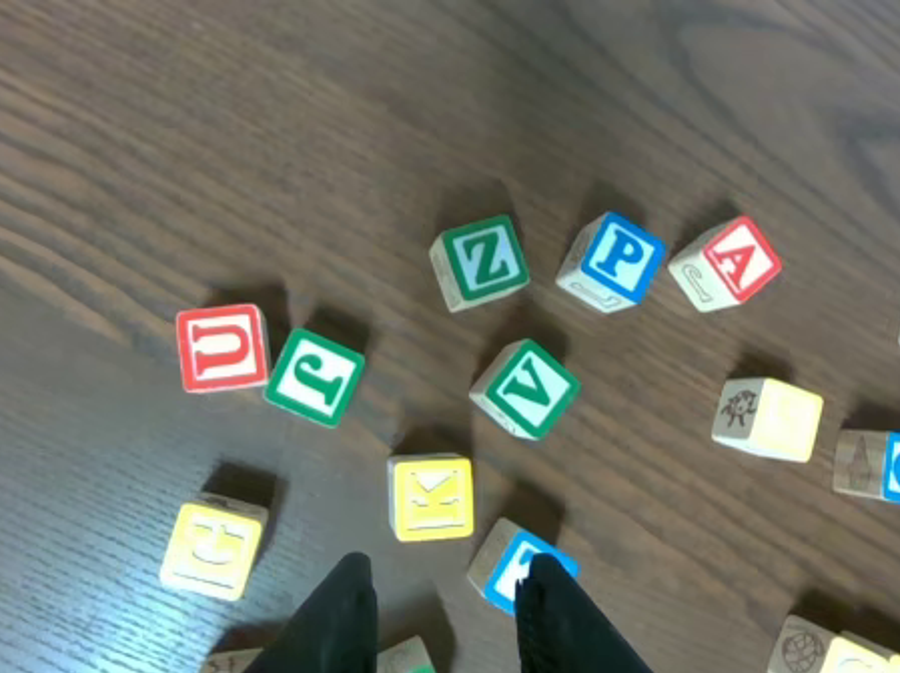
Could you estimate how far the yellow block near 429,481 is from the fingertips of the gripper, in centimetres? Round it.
approximately 16 centimetres
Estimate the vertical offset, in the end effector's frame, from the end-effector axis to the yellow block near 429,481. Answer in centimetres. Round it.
down by 8 centimetres
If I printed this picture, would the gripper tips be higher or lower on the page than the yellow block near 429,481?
lower
